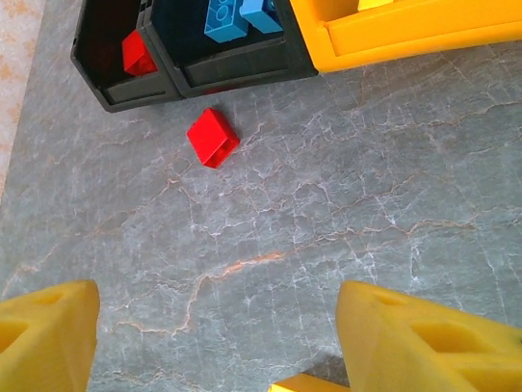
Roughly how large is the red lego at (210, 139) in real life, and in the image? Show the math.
Physical size ≈ 3.6 cm
Edge pixels: (197, 154), (227, 121)
Size in pixels = √((227 − 197)² + (154 − 121)²) = 45 px
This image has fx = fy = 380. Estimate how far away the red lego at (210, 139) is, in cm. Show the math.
Depth = focal length × physical size ÷ size in pixels = 380 × 3.6 ÷ 45 = 30.4 cm
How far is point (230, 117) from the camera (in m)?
0.310
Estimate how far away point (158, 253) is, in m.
0.334
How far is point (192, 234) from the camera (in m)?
0.311
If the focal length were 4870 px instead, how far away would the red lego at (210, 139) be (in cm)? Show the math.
Depth = focal length × physical size ÷ size in pixels = 4870 × 3.6 ÷ 45 = 389.6 cm
